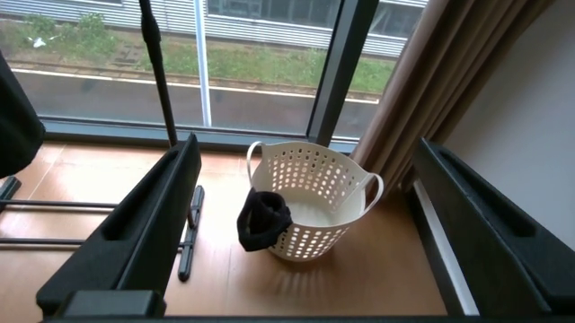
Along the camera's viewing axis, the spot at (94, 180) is 121.8 centimeters out.
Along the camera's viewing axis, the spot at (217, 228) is 115.9 centimeters out.
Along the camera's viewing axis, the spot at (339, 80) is 112.5 centimeters out.
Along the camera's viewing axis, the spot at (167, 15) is 105.6 centimeters out.
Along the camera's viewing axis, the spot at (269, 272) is 106.4 centimeters out.
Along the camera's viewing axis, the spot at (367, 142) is 120.9 centimeters out.
